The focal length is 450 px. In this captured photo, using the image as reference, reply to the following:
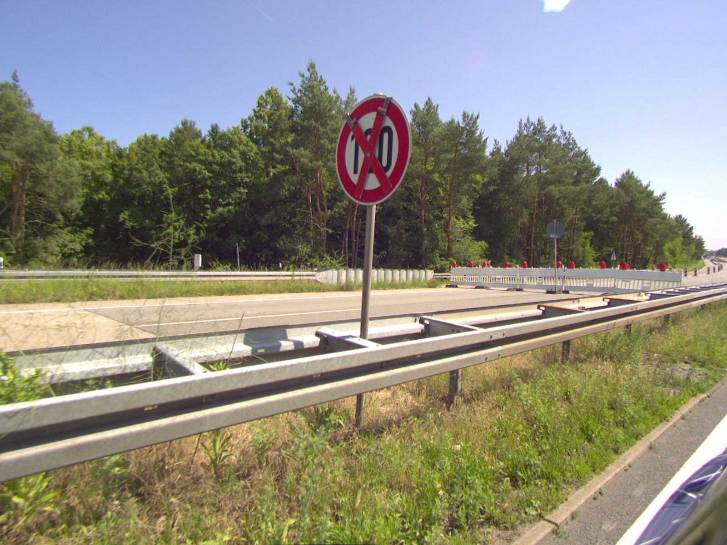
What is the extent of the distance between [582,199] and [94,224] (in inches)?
2082

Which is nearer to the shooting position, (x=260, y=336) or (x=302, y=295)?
(x=260, y=336)

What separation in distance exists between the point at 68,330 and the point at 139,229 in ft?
118

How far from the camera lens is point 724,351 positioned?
7727 mm

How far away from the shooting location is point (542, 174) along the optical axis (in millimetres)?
47295

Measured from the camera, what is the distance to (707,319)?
9.92 meters

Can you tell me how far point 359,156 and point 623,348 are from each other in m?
5.97

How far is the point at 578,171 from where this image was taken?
56.2m

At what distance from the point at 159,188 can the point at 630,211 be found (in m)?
66.5

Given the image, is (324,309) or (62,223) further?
(62,223)

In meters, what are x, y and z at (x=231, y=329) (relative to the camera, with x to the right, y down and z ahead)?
(-2.19, 0.90, 7.32)

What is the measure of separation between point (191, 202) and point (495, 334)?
34018 mm

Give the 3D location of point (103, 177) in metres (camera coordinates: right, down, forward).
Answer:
(-22.00, -7.70, 36.46)

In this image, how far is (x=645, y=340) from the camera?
23.1ft

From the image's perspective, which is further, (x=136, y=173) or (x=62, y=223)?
(x=136, y=173)

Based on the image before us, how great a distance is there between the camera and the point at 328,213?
41233 millimetres

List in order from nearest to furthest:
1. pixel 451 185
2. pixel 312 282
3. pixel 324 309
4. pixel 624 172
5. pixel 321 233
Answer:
pixel 324 309, pixel 312 282, pixel 321 233, pixel 451 185, pixel 624 172

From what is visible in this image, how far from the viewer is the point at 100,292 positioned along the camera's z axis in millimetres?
12540

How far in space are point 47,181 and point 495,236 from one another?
41210mm

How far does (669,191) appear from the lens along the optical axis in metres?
67.6

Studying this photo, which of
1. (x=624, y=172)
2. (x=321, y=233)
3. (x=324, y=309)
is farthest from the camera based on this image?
(x=624, y=172)

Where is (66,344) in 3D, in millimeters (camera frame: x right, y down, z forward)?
(-3865, 910, 5588)

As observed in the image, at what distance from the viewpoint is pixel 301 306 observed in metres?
11.4
